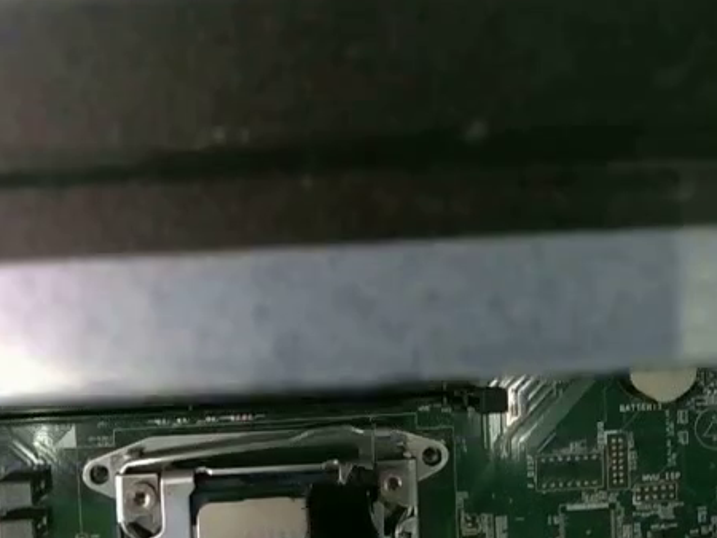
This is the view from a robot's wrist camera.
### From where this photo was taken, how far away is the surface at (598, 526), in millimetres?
193 millimetres

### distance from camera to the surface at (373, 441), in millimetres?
180 millimetres

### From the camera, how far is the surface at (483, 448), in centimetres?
18.8 centimetres

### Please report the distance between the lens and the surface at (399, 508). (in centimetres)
17.9 centimetres

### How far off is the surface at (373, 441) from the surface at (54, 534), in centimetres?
9.5 centimetres

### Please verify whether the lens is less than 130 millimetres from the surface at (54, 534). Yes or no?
No

